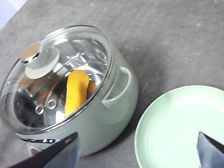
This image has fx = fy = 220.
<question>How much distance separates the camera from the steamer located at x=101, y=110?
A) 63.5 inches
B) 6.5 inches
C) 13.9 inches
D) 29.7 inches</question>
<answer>C)</answer>
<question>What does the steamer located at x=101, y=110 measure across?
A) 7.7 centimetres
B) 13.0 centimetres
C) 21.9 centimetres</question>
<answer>C)</answer>
